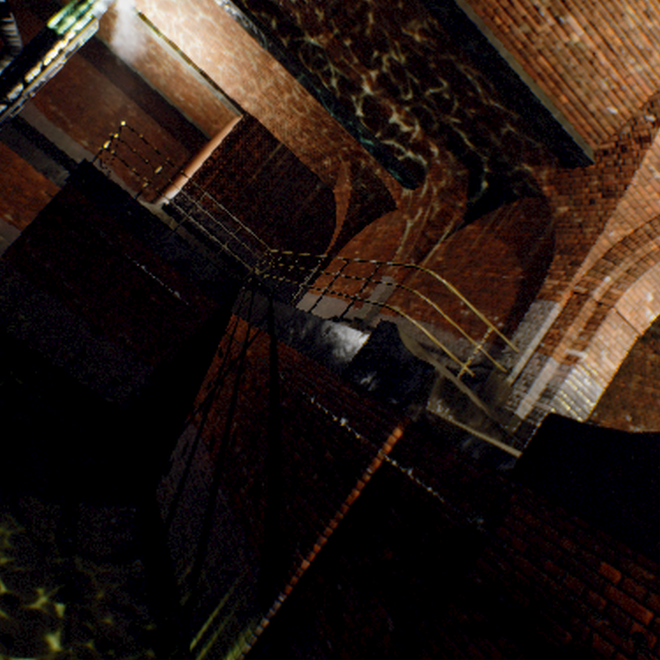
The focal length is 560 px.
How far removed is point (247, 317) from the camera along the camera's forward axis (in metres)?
12.7

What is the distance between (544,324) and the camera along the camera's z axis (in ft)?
29.4

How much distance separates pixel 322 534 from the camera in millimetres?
6411

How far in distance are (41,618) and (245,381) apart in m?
4.91

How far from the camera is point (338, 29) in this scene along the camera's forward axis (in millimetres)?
10330

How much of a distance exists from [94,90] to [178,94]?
254 inches

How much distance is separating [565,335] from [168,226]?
33.0 feet

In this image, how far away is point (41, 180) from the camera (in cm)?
2091

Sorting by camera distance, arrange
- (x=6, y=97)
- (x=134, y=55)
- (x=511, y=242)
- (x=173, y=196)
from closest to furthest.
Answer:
(x=511, y=242)
(x=6, y=97)
(x=173, y=196)
(x=134, y=55)

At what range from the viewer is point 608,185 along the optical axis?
8711mm

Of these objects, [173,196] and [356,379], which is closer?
[356,379]

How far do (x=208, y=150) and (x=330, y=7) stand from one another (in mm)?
8812

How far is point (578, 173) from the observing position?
9151 millimetres

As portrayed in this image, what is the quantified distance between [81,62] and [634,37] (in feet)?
75.4

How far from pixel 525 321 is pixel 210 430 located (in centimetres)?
573

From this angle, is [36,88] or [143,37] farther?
[143,37]

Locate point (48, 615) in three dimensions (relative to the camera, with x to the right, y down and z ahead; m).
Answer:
(-3.26, 3.22, 6.76)

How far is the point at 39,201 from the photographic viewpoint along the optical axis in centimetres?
2103

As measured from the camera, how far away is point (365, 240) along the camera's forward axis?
16791 mm

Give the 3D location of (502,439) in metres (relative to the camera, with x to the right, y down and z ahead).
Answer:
(1.99, 1.22, 7.07)

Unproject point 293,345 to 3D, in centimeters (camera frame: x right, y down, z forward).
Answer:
(-68, 22, 984)

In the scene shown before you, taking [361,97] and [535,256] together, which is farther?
[361,97]

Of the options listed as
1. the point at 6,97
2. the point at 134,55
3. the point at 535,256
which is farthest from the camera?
the point at 134,55
